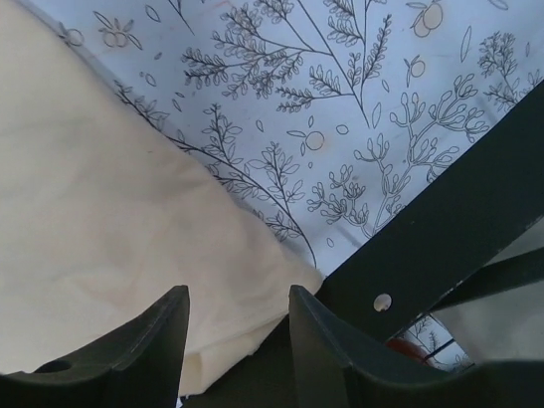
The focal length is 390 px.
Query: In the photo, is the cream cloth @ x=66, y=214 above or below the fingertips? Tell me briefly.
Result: In the photo, the cream cloth @ x=66, y=214 is above the fingertips.
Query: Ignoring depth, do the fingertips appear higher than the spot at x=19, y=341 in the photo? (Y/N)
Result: Y.
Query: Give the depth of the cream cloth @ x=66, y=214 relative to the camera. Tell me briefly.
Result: Approximately 181 mm.
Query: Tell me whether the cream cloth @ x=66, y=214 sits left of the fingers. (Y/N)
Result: Y
